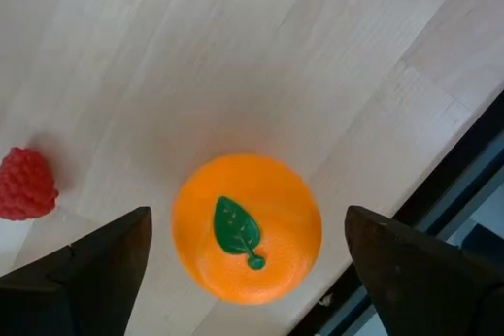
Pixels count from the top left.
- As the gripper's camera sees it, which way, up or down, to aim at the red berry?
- Up.
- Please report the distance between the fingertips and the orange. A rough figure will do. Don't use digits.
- One inch.
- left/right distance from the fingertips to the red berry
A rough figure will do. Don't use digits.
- Three inches left.
